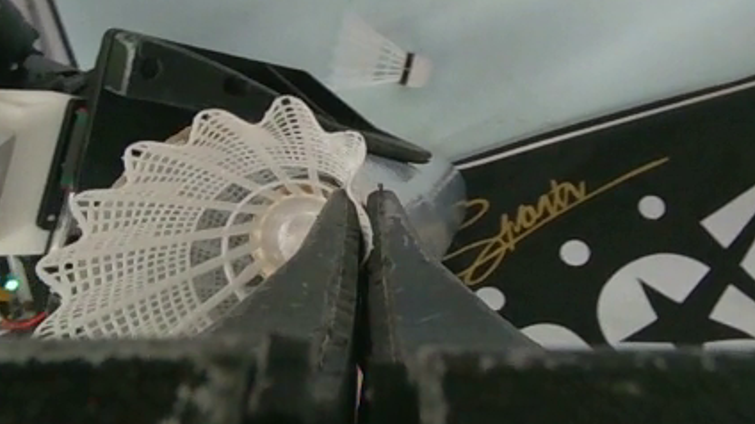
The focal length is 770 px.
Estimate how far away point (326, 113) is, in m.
0.31
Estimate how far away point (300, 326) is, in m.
0.08
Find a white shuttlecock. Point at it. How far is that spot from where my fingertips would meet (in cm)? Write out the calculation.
Where the fingertips would meet: pixel (360, 206), depth ≈ 14.9 cm
White shuttlecock: pixel (371, 59), depth ≈ 60.5 cm
Forward = object depth - fingertip depth = 60.5 - 14.9 = 45.6 cm
Right of the fingertips ≈ 0.6 cm
Down from the fingertips ≈ -6.0 cm
Straight-line distance = √(forward² + right² + down²) = √(45.6² + 0.6² + (-6.0)²) = 46.0 cm
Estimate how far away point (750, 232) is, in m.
0.50
